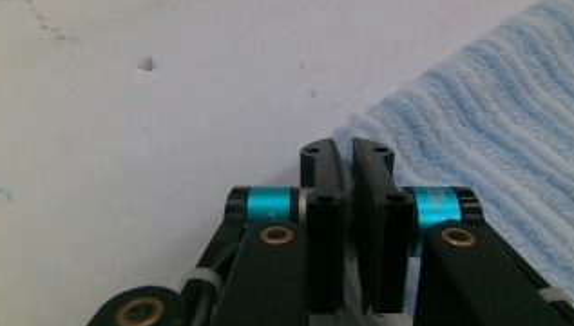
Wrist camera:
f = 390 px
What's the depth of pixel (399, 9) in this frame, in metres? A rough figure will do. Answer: 0.16 m
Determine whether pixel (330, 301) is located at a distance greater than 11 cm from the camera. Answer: No
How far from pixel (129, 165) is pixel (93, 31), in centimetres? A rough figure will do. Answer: 6 cm
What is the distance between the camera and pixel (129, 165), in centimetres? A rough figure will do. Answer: 12 cm
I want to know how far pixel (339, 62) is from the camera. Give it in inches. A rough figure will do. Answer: 6 in
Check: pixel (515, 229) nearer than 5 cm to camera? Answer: No
